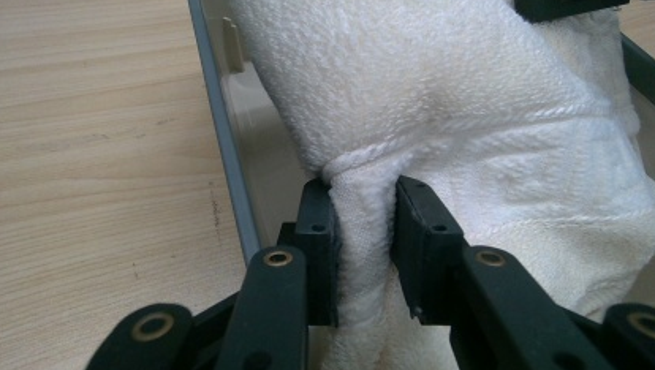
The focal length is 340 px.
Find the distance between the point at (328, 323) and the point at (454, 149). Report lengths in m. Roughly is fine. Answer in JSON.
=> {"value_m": 0.07}
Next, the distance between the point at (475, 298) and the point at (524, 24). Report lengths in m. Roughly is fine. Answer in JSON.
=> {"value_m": 0.11}
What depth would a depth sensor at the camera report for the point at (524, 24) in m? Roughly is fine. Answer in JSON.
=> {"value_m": 0.13}
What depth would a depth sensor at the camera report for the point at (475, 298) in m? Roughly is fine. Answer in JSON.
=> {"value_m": 0.06}
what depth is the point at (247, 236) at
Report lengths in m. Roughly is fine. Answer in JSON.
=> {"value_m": 0.08}
